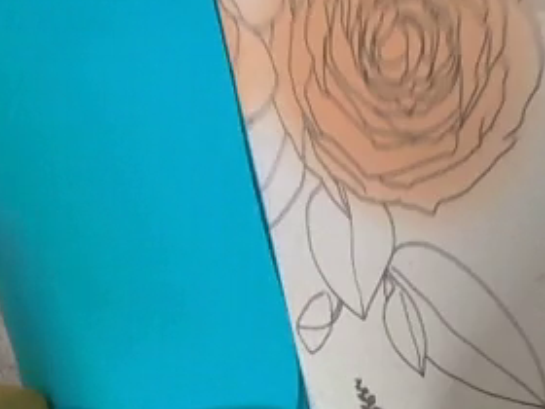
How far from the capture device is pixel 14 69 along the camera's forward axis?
0.511 ft

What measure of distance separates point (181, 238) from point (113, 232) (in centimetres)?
2.1

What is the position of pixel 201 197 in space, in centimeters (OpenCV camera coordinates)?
(-1.1, -0.1, 12.1)

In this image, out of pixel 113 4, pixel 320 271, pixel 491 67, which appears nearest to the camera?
pixel 491 67

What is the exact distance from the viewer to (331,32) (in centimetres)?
9.5

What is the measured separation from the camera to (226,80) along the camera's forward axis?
112 mm

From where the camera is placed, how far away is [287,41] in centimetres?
10.1

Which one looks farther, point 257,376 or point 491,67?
point 257,376

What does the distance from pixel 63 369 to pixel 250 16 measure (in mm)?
95

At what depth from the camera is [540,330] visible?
0.263 feet

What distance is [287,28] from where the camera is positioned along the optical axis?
10.1cm

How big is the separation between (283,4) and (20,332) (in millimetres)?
112

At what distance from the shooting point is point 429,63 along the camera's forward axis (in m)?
0.085

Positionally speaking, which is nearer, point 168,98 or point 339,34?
point 339,34

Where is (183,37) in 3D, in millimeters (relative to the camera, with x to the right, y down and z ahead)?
(-13, -25, 117)

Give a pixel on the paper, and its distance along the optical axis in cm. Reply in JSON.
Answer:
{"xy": [76, 141], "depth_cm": 14.5}

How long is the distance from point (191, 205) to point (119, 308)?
0.033 metres

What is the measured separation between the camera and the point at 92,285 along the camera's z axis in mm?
152
